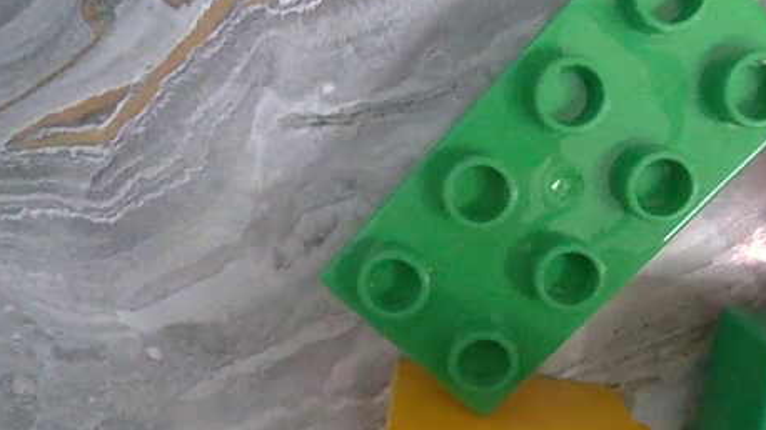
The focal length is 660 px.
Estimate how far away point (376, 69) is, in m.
0.098
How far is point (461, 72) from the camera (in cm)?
9.9
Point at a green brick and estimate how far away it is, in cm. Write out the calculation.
Location: (658, 82)
Opposite edges: (491, 87), (656, 252)
Span in the image = sqrt((656 - 491)^2 + (252 - 87)^2) = 233 px
True span: about 3.0 cm
Depth = focal length * true span / span in the image = 660 * 3.0 / 233 = 8.5 cm
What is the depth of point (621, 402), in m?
0.108
